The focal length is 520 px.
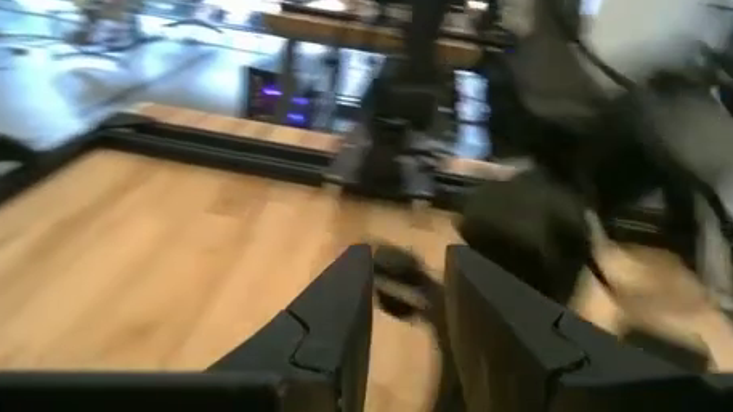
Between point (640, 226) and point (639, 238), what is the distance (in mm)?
14

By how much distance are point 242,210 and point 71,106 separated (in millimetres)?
2793

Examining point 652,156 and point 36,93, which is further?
point 36,93

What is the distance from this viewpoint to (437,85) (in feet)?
1.886

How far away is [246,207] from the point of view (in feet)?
1.878

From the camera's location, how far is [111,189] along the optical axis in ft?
1.849

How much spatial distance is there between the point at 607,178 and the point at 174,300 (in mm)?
334

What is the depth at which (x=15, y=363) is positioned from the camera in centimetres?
34.8

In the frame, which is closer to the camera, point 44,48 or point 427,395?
point 427,395

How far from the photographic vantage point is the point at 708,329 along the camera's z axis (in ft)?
1.615

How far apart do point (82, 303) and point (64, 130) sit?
256.5cm

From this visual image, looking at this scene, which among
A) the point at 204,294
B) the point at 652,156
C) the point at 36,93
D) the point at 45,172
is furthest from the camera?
the point at 36,93

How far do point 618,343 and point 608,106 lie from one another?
23.6 cm

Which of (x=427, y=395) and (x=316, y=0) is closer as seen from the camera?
(x=427, y=395)

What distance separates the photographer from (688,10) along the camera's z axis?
3.488m

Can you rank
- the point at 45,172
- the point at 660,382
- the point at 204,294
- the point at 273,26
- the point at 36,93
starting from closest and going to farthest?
the point at 660,382 → the point at 204,294 → the point at 45,172 → the point at 273,26 → the point at 36,93

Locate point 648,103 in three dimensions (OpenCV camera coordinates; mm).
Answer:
(152, -56, 278)

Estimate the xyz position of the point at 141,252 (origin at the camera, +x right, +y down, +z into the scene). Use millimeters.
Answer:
(-204, 42, 473)

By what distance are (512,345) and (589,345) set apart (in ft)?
0.033

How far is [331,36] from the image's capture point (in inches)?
66.54

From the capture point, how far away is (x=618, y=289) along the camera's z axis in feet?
1.738

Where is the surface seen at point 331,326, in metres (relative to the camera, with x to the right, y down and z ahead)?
(-0.005, 0.016, 0.071)

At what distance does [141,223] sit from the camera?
51.5 centimetres
